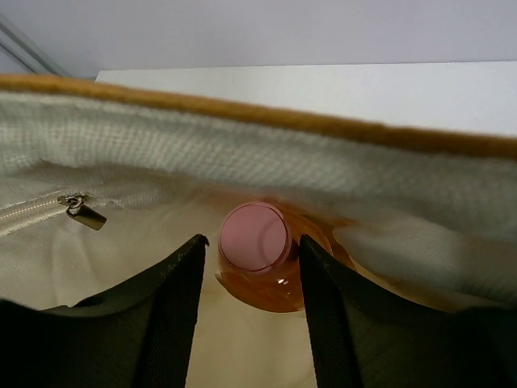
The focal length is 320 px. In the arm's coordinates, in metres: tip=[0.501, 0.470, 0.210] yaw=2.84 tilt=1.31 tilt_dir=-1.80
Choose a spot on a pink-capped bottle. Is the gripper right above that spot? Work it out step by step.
Pink-capped bottle: at (261, 232)
Spot straight below the gripper: (250, 239)
Error right in the picture ≈ 0.010 m
Error up in the picture ≈ -0.004 m
Picture right, in the arm's axes = (cos(yaw), sin(yaw)) = (cos(2.84), sin(2.84)) = (-0.955, 0.297)
Picture up, in the arm's axes = (-sin(yaw), cos(yaw)) = (-0.297, -0.955)
Move = error right * picture right + error up * picture up = 0.010 * (-0.955, 0.297) + (-0.004) * (-0.297, -0.955) = (-0.008, 0.007) m
New position = tip + move = (0.501, 0.470) + (-0.008, 0.007) = (0.493, 0.477) m
Distance to move = sqrt((-0.008)^2 + 0.007^2) = 0.011 m
Lined up (within 0.02 m)? 0.011 < 0.02, so yes
